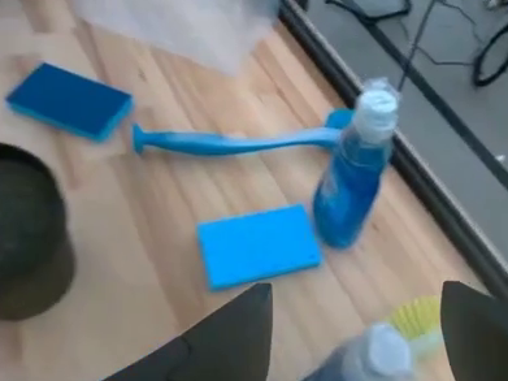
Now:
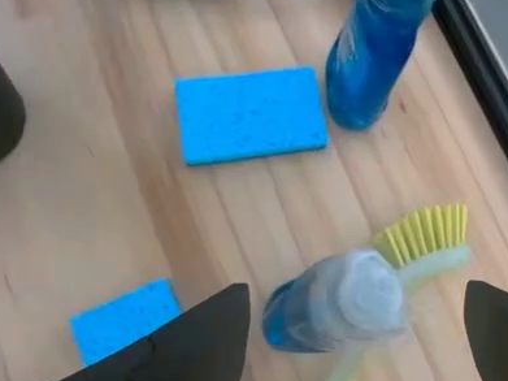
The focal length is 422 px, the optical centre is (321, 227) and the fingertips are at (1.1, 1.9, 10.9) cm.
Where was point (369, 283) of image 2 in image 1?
[388, 345]
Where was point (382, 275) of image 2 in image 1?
[395, 338]
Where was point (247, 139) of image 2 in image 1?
[259, 264]
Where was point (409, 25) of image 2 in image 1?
[377, 174]
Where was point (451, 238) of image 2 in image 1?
[429, 325]
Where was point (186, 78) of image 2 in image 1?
[205, 222]
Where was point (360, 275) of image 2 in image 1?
[381, 341]
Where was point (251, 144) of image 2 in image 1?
[263, 268]
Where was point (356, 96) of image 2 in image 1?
[341, 225]
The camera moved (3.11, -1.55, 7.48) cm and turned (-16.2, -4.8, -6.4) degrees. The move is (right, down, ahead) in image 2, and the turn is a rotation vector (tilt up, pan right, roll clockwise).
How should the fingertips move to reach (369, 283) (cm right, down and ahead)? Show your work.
In image 1: (388, 345)
Lens distortion: small
Without the rotation = (388, 345) rotated by (16.2, 4.8, 6.4) degrees = (415, 232)
Shift in y = 232 - 283 = -51 px
Pixels from centre = 232 - 227 = 5 px
Depth = (focal length × move down - pixels from centre × move ahead) / shift = (422 × (-1.55) - 5 × 7.48) / (-51) = (-654.1 - 37.4) / (-51) = -691.5 / (-51) = 13.6 cm
Right of the camera = (x - centre x) × depth / focal length = (369 - 321) × 13.6 / 422 = 1.5 cm
Down from the camera = (y - centre y) × depth / focal length = (283 - 227) × 13.6 / 422 = 1.8 cm
Offset = (right, down, depth) - fingertips = (1.5, 1.8, 13.6) - (1.1, 1.9, 10.9) = (0.4, -0.1, 2.7) cm
Is that point where the fingertips would close? no
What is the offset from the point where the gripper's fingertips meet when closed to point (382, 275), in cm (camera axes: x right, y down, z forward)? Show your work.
In image 1: (395, 338)
Lens distortion: small
Without the rotation = (395, 338) rotated by (16.2, 4.8, 6.4) degrees = (423, 227)
Shift in y = 227 - 275 = -48 px
Pixels from centre = 227 - 227 = 0 px
Depth = (focal length × move down - pixels from centre × move ahead) / shift = (422 × (-1.55) - 0 × 7.48) / (-48) = (-654.1 - 0) / (-48) = -654.1 / (-48) = 13.6 cm
Right of the camera = (x - centre x) × depth / focal length = (382 - 321) × 13.6 / 422 = 2.0 cm
Down from the camera = (y - centre y) × depth / focal length = (275 - 227) × 13.6 / 422 = 1.5 cm
Offset = (right, down, depth) - fingertips = (2.0, 1.5, 13.6) - (1.1, 1.9, 10.9) = (0.9, -0.4, 2.7) cm
Is that point where the fingertips would close? no
